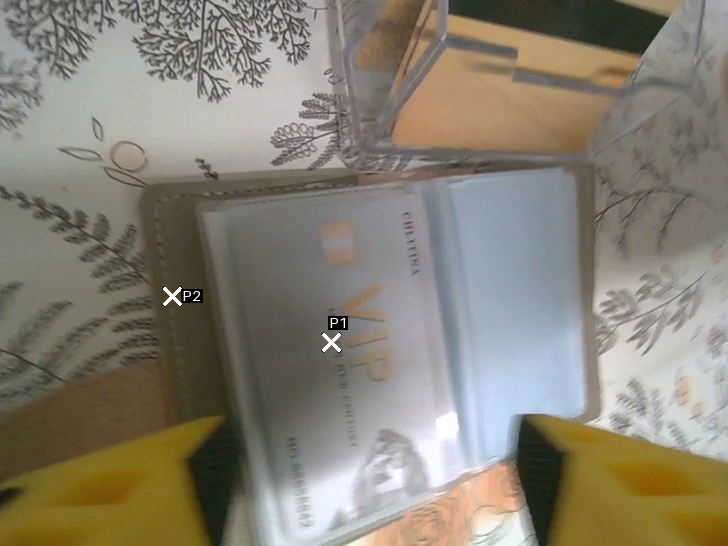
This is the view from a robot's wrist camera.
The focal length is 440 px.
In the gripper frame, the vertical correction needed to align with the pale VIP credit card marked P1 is 0.3 cm up.
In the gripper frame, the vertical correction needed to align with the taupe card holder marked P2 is 1.9 cm up.
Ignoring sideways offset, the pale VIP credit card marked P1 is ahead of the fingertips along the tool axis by 3.0 cm.
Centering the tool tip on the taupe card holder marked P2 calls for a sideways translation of 5.0 cm left.
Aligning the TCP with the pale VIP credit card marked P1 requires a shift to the left.
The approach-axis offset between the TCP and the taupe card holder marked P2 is 2.6 cm.
